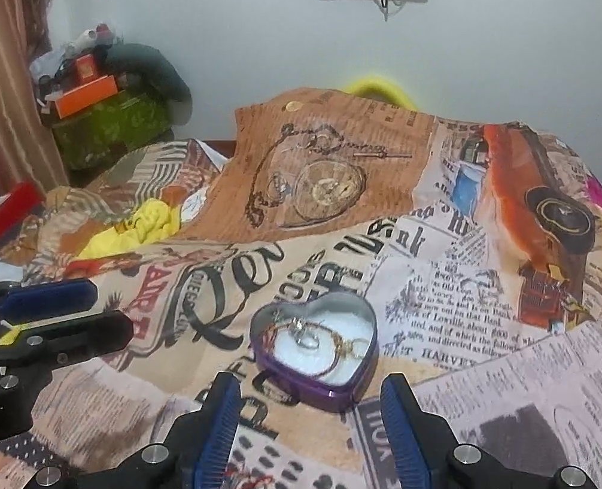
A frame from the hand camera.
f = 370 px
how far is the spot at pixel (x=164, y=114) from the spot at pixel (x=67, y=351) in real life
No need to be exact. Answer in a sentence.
I get 184 cm.

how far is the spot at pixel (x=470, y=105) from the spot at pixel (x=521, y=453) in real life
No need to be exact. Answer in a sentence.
I get 135 cm.

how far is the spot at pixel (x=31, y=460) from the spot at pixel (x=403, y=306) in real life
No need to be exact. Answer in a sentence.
I get 37 cm.

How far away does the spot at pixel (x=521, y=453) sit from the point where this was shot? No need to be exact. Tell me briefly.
Somewhere near 19 cm.

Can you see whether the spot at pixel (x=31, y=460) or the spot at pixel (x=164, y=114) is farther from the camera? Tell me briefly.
The spot at pixel (x=164, y=114), by depth.

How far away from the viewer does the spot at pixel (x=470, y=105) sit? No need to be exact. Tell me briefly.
Somewhere near 124 cm.

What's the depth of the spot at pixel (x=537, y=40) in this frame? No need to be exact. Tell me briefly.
97 cm.

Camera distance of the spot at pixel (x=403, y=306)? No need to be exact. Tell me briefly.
Close to 32 cm.

